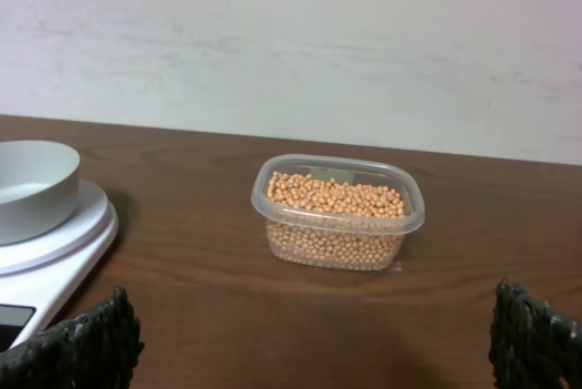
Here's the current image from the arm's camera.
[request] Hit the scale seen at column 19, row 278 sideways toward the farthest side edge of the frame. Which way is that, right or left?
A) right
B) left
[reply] A
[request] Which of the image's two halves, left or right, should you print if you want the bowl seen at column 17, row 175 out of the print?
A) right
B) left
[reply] A
